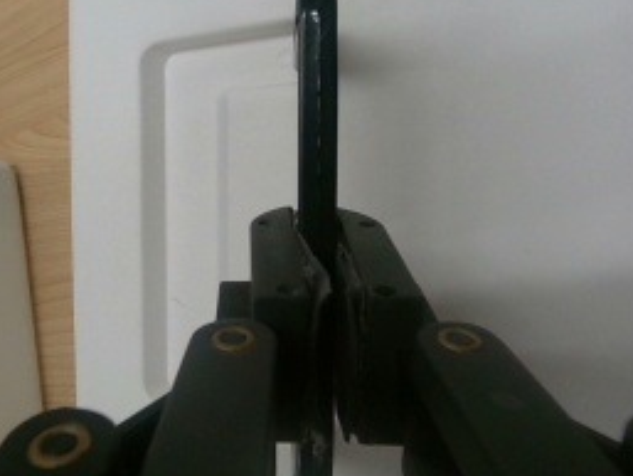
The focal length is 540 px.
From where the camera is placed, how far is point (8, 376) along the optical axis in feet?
1.00

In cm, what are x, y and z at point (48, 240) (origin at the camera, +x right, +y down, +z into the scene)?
(-17.0, 0.2, 32.4)

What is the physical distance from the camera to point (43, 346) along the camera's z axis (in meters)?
0.33

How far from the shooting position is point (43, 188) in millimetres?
326

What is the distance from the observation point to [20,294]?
32.0 cm

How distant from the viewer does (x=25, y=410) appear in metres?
0.31

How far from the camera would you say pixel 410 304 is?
0.08 meters

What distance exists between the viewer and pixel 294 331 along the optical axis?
0.08 meters

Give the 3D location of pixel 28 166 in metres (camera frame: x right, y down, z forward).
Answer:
(-0.189, -0.047, 0.332)

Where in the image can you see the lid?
[545,112]

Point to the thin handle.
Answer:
(316, 85)

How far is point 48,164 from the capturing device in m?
0.32

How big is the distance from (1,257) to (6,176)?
2.10 inches
